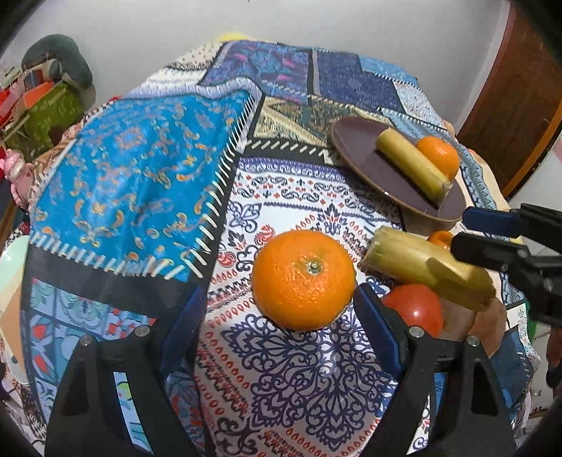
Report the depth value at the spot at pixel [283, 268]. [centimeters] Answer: 11.5 centimeters
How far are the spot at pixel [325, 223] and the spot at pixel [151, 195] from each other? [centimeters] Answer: 14.9 centimeters
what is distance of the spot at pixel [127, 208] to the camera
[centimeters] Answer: 15.5 centimeters
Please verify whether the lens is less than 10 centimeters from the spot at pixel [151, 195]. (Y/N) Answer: N
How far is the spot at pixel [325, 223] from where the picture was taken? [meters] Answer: 0.181 meters
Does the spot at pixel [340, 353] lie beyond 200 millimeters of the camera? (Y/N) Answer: N
